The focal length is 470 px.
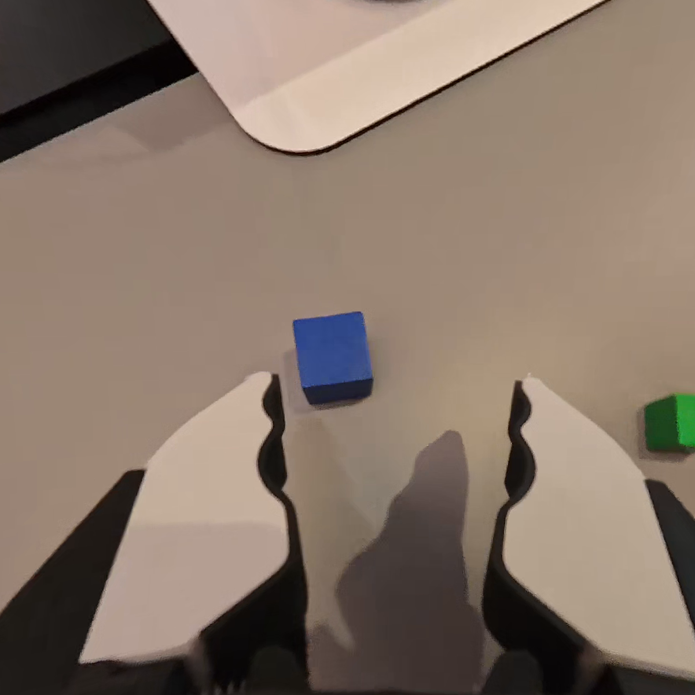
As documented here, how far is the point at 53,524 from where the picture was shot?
0.560 feet

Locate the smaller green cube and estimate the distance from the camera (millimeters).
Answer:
(686, 422), 158 millimeters

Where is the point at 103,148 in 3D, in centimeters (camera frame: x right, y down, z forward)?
(-9.9, -8.0, 22.1)

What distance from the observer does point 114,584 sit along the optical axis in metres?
0.068

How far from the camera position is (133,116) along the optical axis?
0.741ft

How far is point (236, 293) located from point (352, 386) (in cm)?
6.6

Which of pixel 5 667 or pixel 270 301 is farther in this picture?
pixel 270 301

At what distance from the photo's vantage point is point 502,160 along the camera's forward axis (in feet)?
0.720

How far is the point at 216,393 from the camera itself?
0.186 meters

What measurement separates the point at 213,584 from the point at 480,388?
5.52 inches

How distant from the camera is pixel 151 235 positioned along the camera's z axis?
208 mm

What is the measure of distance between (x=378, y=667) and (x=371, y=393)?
10.0cm

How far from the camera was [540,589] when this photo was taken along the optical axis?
0.202 ft

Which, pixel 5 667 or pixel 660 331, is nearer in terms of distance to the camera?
pixel 5 667

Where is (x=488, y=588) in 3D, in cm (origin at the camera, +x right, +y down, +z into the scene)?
(2.3, 4.0, 7.0)

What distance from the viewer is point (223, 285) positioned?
20.1cm

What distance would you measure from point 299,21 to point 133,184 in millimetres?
106

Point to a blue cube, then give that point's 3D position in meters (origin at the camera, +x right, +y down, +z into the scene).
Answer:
(333, 356), at (-0.004, 0.004, 0.164)
